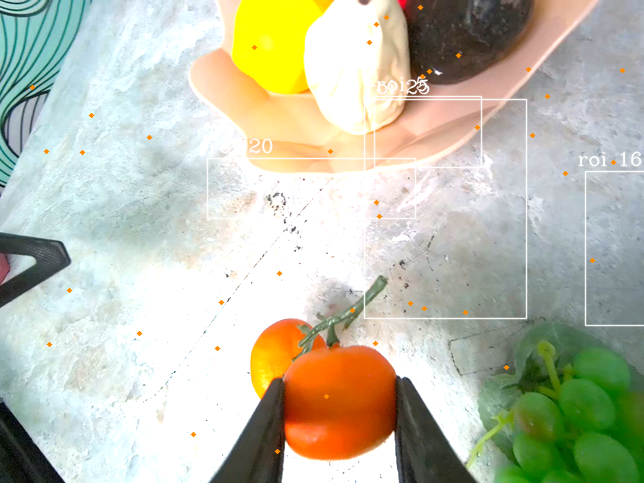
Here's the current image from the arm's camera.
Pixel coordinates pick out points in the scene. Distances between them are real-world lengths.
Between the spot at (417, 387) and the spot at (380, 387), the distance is 95 mm.
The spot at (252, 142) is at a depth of 182 mm.
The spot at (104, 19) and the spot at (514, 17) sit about 557 mm from each other.
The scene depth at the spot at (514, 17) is 114 mm.
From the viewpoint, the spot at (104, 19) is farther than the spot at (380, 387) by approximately 339 mm.
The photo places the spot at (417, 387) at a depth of 162 mm.
